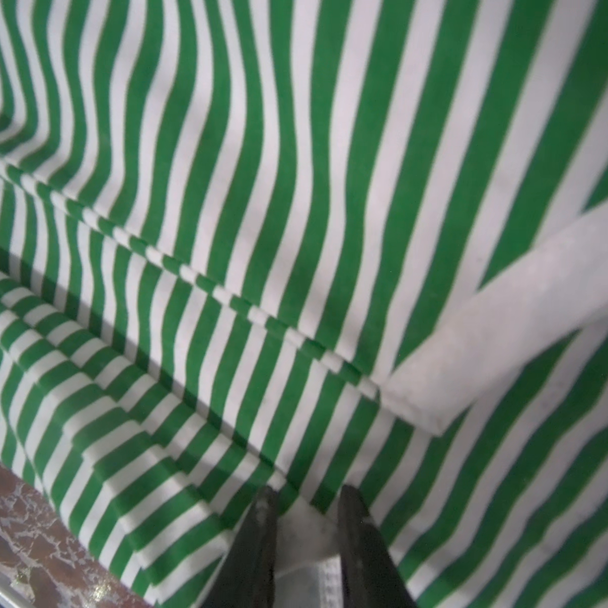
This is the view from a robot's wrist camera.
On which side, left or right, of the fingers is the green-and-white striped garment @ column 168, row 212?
left

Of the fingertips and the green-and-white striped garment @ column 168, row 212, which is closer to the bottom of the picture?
the fingertips

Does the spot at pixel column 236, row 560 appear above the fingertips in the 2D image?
no

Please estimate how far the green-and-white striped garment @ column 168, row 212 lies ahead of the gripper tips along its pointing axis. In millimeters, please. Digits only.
26

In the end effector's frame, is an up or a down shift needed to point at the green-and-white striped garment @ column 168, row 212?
up

